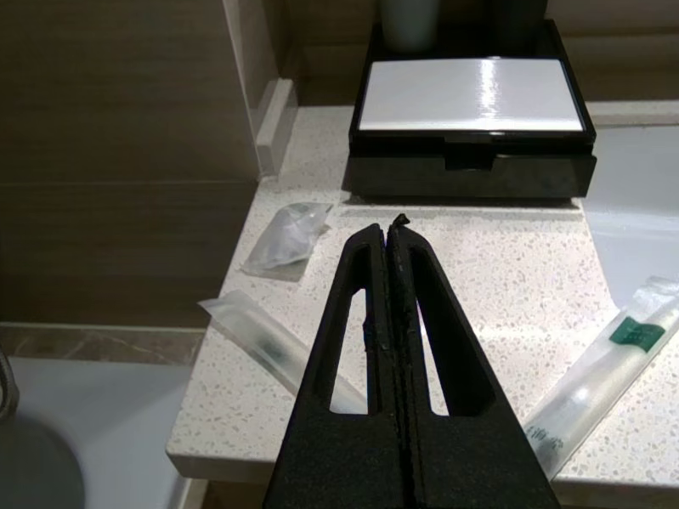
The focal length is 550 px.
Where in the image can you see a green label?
(637, 334)

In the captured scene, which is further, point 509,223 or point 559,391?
point 509,223

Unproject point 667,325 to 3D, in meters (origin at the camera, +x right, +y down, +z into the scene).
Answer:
(0.231, 0.050, 0.387)

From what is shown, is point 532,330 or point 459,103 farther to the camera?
point 459,103

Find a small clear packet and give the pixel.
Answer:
(289, 237)

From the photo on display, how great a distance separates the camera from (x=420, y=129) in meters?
0.491

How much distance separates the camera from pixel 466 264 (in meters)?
0.461

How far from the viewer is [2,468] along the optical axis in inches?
29.54

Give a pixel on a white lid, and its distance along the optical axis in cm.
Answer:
(471, 119), 49.9 cm

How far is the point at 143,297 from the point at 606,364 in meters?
0.566

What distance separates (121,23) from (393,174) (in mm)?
267

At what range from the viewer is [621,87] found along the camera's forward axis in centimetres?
64.1

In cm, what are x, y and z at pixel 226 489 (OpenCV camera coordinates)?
(-8.4, 17.3, 40.2)

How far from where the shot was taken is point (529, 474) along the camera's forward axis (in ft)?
0.243

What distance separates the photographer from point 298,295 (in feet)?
1.477

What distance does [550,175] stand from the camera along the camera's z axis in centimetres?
48.0

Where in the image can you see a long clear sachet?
[270, 348]

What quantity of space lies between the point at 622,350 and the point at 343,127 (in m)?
0.387

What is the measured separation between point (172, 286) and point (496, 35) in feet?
1.582

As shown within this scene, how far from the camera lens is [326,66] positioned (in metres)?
0.727

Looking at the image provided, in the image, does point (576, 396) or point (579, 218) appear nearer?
point (576, 396)
